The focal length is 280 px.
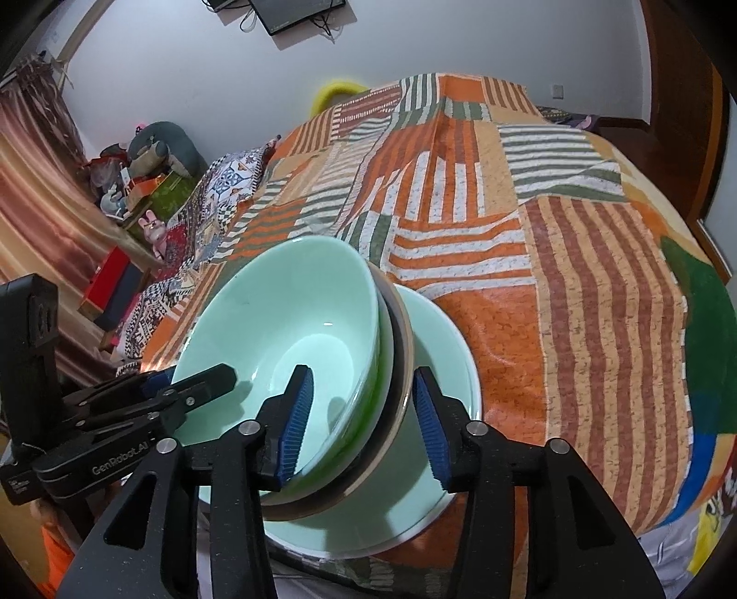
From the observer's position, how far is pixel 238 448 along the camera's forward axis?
0.066 metres

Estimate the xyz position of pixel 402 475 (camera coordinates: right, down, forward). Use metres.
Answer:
(0.022, 0.089, 0.131)

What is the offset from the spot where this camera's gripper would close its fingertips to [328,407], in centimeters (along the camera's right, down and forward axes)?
(-1.8, 1.7, 1.6)

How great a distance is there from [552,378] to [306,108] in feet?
5.348

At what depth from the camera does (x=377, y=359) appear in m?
0.102

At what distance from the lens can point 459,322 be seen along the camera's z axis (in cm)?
17.6

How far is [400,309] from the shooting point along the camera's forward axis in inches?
4.82

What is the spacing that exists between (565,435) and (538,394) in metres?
0.031

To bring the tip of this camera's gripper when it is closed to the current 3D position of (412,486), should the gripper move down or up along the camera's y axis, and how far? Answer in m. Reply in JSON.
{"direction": "down", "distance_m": 0.057}

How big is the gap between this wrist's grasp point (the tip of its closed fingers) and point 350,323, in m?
0.037

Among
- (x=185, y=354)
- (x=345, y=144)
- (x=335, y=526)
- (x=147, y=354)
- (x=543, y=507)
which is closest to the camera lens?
(x=543, y=507)

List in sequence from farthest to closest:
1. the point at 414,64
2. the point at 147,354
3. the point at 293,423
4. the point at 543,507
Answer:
the point at 414,64 > the point at 147,354 > the point at 293,423 > the point at 543,507

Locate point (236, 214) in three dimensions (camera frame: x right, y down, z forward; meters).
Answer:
(-0.313, -0.231, 0.641)

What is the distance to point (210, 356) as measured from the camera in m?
0.171

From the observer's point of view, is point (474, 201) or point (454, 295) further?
point (474, 201)

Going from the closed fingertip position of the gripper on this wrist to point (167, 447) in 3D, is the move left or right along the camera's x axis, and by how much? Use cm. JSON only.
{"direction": "left", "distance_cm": 5.7}

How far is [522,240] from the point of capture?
7.53 inches

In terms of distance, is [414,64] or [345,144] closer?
[345,144]

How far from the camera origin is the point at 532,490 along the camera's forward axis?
5.7cm

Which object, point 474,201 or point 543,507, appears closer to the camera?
point 543,507

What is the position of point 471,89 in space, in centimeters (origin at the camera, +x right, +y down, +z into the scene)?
(26.3, -51.4, 49.0)

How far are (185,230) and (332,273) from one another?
0.925 metres

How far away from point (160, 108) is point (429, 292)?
6.357ft

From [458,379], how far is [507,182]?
8.88 inches

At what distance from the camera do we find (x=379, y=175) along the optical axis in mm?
357

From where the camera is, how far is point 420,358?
16.2 cm

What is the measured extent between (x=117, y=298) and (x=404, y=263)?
1104 millimetres
